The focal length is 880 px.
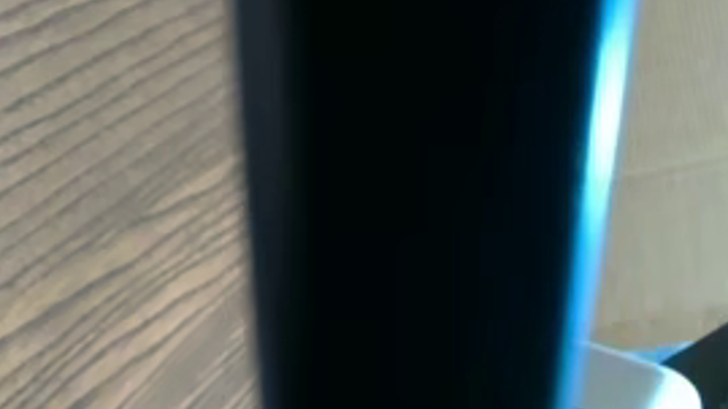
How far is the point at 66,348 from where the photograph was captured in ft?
0.913

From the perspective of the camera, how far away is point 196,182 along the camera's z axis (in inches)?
15.09

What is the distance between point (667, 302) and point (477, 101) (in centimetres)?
105.2

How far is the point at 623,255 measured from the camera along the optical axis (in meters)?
1.019

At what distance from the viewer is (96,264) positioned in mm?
301

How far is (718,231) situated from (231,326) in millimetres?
764

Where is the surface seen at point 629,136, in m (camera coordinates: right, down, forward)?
(0.299, -0.076, 0.979)

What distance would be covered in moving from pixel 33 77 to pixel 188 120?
0.102m

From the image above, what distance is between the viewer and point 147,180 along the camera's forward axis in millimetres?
345

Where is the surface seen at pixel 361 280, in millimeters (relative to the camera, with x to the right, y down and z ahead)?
(0, 4, 46)

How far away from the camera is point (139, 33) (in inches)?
14.23

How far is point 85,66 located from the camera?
0.321 metres

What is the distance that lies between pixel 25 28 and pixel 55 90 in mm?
22

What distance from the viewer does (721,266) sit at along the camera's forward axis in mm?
1002

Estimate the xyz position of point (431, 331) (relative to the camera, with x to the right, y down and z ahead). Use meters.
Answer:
(0.004, 0.007, 0.047)

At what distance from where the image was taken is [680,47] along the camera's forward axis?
3.085ft
